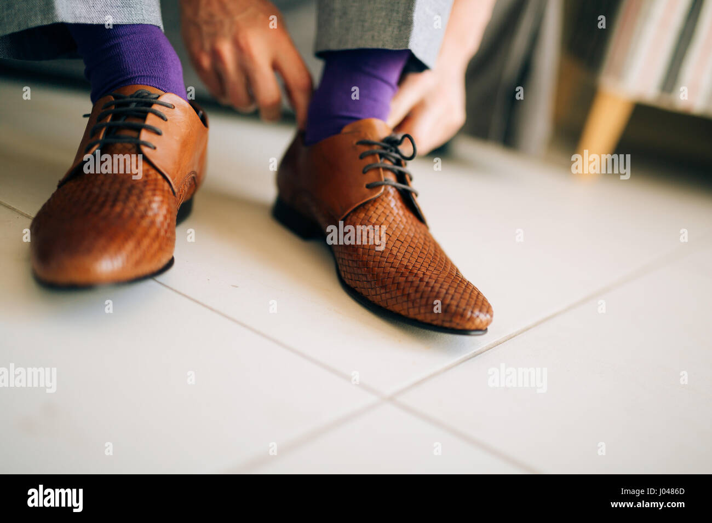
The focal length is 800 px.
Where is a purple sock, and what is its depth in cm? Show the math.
Position in the image: (127, 58)
Edges: (72, 36), (182, 72)
Size in the image = √((182 - 72)² + (72 - 36)²) = 116 px
Actual size ≈ 9.5 cm
Depth = focal length · actual size / size in the image = 800 · 9.5 / 116 = 65.5 cm
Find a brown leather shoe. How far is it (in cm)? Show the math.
Position in the image: (392, 219)
Edges: (298, 134), (463, 332)
Size in the image = √((463 - 298)² + (332 - 134)²) = 258 px
Actual size ≈ 21.8 cm
Depth = focal length · actual size / size in the image = 800 · 21.8 / 258 = 67.6 cm
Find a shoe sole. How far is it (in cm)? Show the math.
Position in the image: (315, 234)
Edges: (272, 208), (479, 334)
Size in the image = √((479 - 272)² + (334 - 208)²) = 242 px
Actual size ≈ 23.4 cm
Depth = focal length · actual size / size in the image = 800 · 23.4 / 242 = 77.4 cm
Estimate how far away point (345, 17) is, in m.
0.725
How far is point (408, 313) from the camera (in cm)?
61.2
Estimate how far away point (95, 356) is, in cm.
53.4
